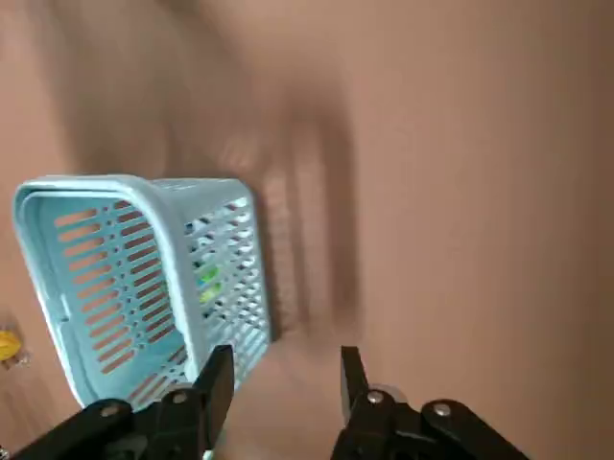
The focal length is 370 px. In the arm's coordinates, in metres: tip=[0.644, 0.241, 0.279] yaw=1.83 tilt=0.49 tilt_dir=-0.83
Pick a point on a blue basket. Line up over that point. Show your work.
Blue basket: at (146, 267)
Where the gripper would land: (414, 204)
Gap right in the image ≈ -0.360 m
Gap up in the image ≈ -0.122 m
Image right, in the arm's axes = (cos(yaw), sin(yaw)) = (cos(1.83), sin(1.83)) = (-0.256, 0.967)
Image up, in the arm's axes = (-sin(yaw), cos(yaw)) = (-0.967, -0.256)
Move = gap right × image right + gap up × image up = -0.360 × (-0.256, 0.967) + (-0.122) × (-0.967, -0.256) = (0.210, -0.317) m
Goal = tip + move = (0.644, 0.241) + (0.210, -0.317) = (0.854, -0.076) m
Distance to move = √(0.210² + (-0.317)²) = 0.380 m
Lined up to begin with (within 0.02 m)? 0.380 ≥ 0.02, so no
